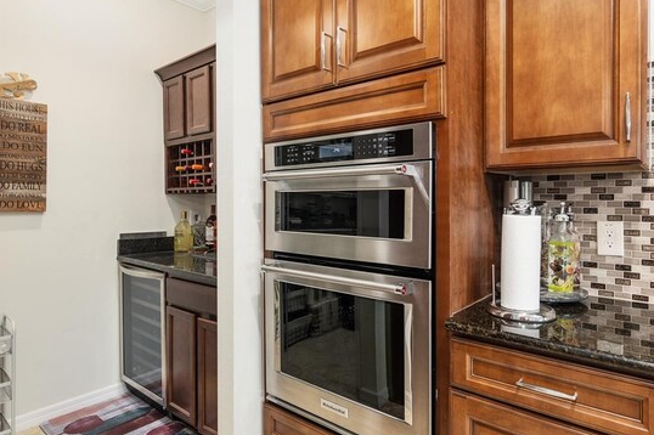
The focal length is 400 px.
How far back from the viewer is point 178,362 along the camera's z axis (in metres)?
2.28

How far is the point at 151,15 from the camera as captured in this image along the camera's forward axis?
2.91m

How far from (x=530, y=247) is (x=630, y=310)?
42 cm

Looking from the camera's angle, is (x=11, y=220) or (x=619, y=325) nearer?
(x=619, y=325)

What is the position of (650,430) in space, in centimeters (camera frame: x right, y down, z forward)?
(71, 47, 87)

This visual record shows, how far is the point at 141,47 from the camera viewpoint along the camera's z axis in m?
2.88

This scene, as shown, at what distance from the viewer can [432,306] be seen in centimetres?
121

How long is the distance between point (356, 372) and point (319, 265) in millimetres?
398

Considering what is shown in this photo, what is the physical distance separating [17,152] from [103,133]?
19.6 inches

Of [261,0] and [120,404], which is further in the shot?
[120,404]

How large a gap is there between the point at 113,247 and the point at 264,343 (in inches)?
63.8

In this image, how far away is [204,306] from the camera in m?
2.07

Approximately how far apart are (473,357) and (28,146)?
8.56 feet

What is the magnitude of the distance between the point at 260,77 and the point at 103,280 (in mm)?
1886

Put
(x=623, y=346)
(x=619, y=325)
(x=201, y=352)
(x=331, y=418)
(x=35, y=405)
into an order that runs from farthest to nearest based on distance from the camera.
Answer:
(x=35, y=405) > (x=201, y=352) > (x=331, y=418) > (x=619, y=325) > (x=623, y=346)

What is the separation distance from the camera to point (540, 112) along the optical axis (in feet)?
4.15

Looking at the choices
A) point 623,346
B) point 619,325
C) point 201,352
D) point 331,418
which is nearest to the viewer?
point 623,346

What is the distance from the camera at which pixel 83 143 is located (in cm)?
263

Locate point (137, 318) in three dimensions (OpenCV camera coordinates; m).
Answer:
(-1.21, 0.65, 2.66)

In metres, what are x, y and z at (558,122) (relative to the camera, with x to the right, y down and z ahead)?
(0.74, -0.30, 1.23)

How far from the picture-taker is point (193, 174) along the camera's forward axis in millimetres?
2804

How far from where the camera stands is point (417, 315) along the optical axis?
1.23 metres

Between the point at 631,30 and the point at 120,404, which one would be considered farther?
the point at 120,404
